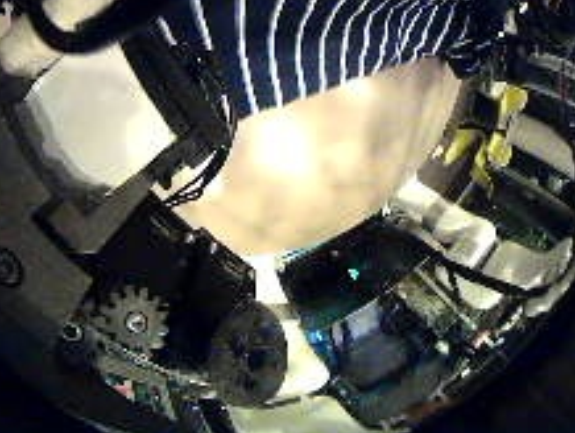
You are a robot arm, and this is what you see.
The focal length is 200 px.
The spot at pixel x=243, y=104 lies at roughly 7 inches from the camera.
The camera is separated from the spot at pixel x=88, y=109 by 5 inches.
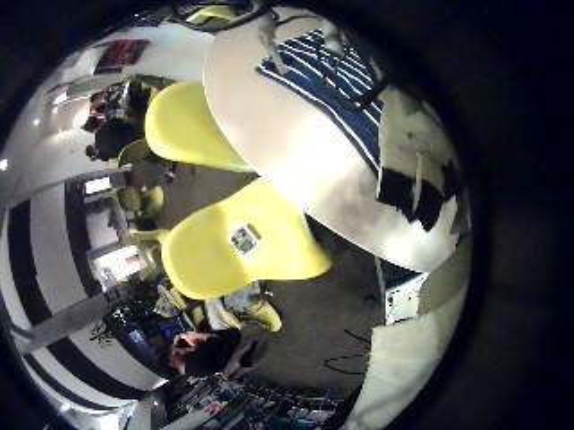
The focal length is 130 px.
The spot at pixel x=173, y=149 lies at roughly 14 inches from the camera.
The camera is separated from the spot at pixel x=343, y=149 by 5 inches.
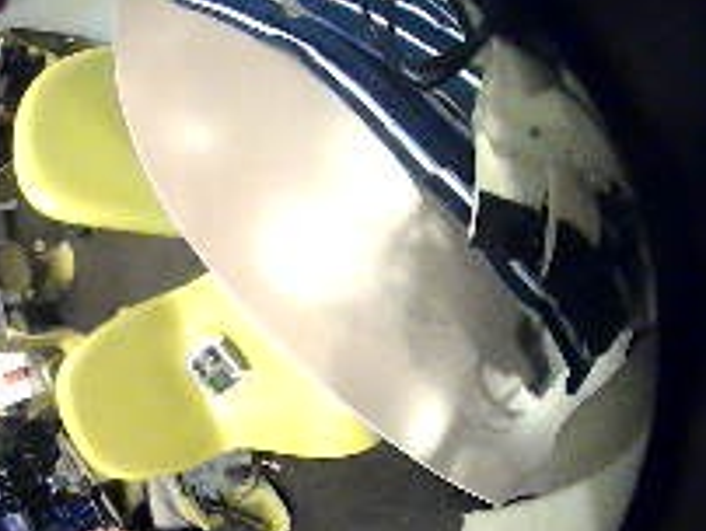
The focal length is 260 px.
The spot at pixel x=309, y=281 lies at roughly 7 inches from the camera.
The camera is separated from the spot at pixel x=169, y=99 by 8 inches.
